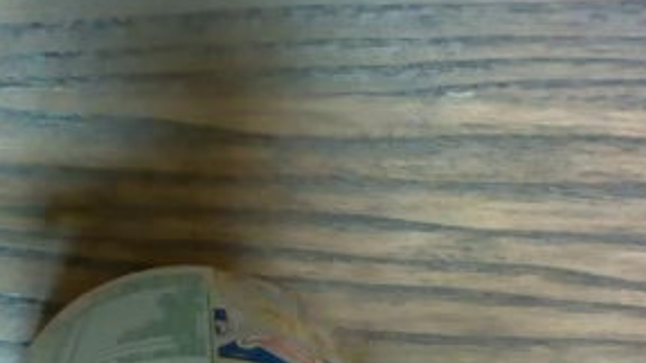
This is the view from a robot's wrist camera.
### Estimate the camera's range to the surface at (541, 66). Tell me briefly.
About 13.5 centimetres.

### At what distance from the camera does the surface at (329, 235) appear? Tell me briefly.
I'd estimate 13.4 centimetres.

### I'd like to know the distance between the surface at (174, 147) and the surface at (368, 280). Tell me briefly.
About 4.3 centimetres apart.

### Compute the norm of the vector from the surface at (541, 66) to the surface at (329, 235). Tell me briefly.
Best guess: 4.5 centimetres.

